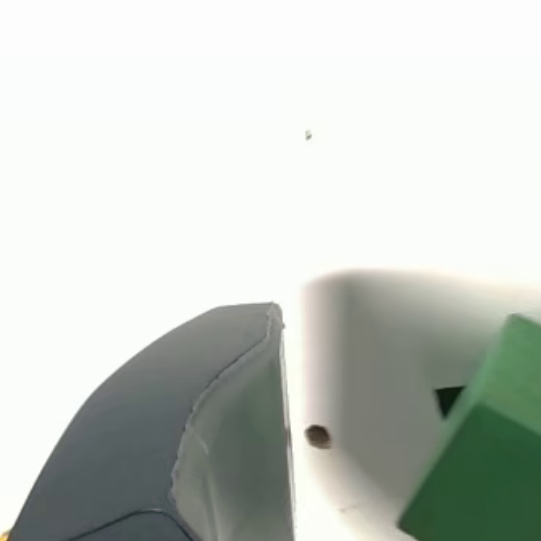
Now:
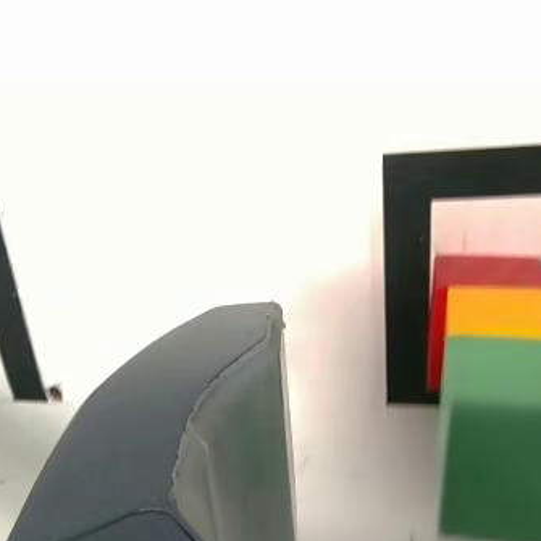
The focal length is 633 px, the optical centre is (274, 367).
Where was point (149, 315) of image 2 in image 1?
out of view
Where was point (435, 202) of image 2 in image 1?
out of view
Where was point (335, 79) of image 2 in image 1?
out of view
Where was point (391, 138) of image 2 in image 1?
out of view
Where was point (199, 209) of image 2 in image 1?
out of view
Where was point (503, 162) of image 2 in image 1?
out of view
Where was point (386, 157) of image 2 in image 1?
out of view
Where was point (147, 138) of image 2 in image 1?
out of view
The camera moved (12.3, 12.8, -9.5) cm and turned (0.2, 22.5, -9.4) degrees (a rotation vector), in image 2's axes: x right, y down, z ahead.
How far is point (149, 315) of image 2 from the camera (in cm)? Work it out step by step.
In image 1: out of view, so can't triangulate
Estimated depth ≈ 28.6 cm
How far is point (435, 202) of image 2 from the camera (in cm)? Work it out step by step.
In image 1: out of view, so can't triangulate
Estimated depth ≈ 24.0 cm
